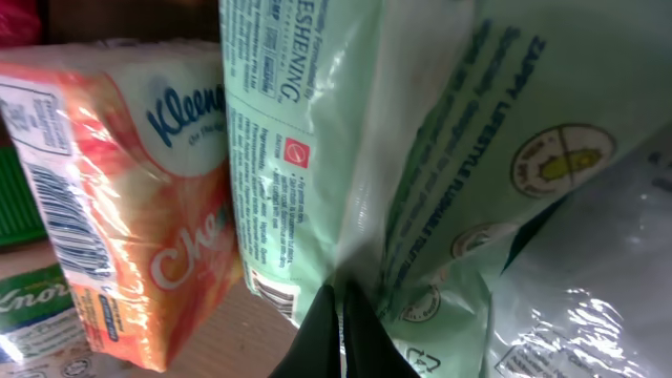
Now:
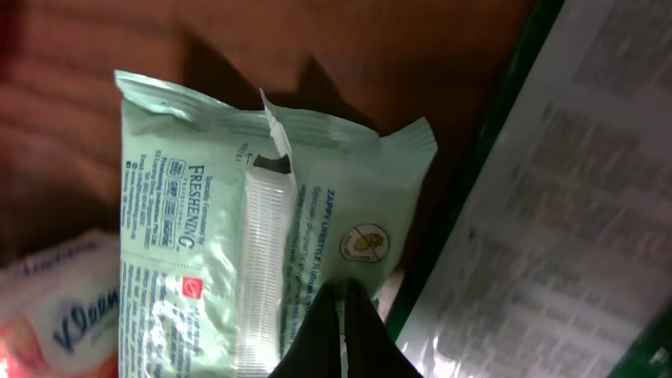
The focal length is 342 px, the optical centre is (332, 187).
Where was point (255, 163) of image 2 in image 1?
out of view
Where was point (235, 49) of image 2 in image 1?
out of view
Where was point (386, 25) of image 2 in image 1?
out of view
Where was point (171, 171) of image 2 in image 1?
out of view
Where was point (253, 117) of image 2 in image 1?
out of view
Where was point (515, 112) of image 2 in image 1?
out of view
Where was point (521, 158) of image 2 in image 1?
out of view
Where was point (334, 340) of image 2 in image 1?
on the gripper
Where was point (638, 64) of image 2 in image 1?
out of view
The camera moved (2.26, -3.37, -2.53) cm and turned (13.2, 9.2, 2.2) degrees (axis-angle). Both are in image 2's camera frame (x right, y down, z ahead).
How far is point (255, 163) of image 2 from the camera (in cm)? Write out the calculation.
In image 1: out of view, so can't triangulate
Depth by eye ≈ 8.1 cm
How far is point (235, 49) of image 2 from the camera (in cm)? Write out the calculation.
In image 1: out of view, so can't triangulate
Depth by eye ≈ 10.2 cm
